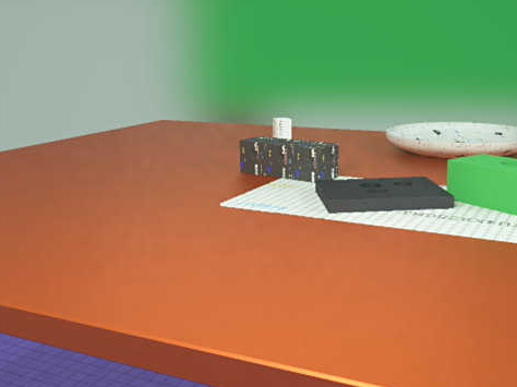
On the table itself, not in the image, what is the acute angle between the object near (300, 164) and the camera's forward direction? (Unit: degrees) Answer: 51 deg
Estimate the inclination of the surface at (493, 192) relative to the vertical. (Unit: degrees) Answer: 0 deg
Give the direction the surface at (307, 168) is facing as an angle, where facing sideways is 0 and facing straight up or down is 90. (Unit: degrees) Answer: 0 deg
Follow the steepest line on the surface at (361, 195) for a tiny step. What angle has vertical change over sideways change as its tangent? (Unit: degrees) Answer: 2 deg
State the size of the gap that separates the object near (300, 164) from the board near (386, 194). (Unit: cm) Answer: 5 cm
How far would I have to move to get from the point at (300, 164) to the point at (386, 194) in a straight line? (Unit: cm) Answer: 19 cm
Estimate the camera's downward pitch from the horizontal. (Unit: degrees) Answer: 14 deg
